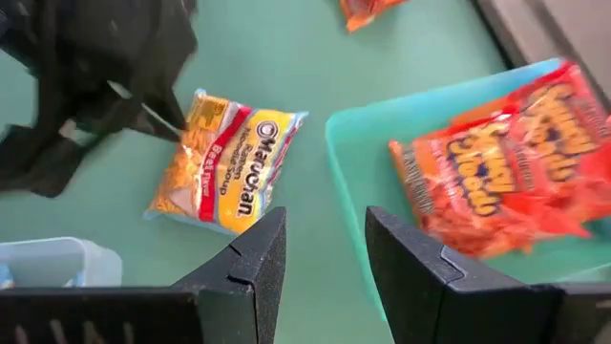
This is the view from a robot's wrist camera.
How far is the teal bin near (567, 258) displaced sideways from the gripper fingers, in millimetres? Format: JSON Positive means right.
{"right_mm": 257}
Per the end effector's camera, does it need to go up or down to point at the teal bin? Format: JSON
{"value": "down"}
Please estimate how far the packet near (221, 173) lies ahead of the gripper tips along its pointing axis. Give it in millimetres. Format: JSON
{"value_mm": 175}
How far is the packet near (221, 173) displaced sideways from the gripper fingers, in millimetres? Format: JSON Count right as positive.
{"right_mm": -87}
